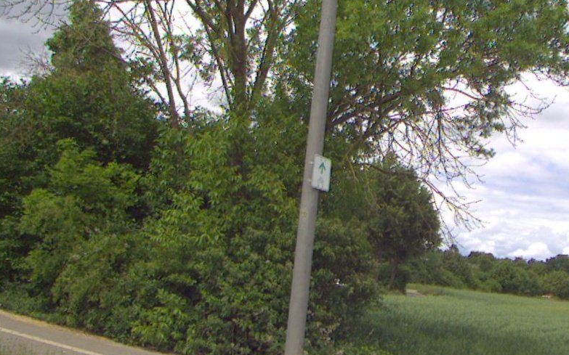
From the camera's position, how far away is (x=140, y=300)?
13866 mm

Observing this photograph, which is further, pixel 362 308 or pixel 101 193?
pixel 101 193

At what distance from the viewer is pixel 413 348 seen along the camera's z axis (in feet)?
56.4

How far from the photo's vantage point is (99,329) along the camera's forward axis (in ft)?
46.7

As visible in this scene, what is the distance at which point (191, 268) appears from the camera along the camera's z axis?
539 inches

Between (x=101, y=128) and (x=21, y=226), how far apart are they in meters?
2.95

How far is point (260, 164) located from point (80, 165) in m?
3.80

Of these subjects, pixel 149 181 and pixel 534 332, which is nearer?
pixel 149 181

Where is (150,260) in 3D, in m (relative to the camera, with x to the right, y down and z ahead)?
(-2.69, 1.64, 14.81)

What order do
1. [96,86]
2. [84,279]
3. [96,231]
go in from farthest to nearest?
[96,86] → [96,231] → [84,279]

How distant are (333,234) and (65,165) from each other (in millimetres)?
6006

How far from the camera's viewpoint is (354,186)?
588 inches

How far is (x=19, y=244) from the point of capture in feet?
54.5

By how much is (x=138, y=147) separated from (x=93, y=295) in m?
4.53

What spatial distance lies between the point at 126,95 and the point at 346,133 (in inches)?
230

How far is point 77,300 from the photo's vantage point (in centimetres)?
1386

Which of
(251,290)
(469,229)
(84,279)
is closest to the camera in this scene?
(251,290)

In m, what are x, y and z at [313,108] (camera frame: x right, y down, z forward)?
(0.29, -0.62, 7.00)

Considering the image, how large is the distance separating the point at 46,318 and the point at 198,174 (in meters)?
4.20

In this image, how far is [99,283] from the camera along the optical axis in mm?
13783

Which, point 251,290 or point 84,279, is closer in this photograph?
point 251,290

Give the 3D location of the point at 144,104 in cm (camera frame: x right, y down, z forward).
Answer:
(-367, -181, 2002)

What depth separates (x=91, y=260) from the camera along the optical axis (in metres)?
14.1
